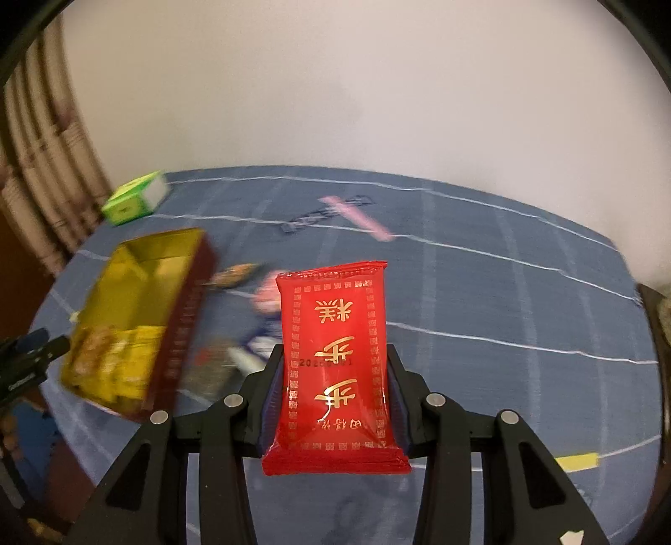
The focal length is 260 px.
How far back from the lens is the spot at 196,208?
40.2 cm.
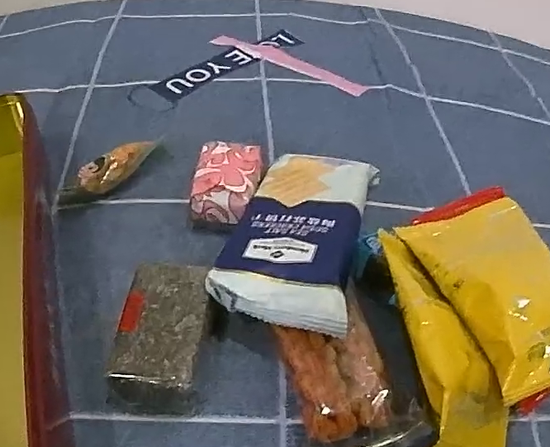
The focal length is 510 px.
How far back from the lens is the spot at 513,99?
40.3 cm.
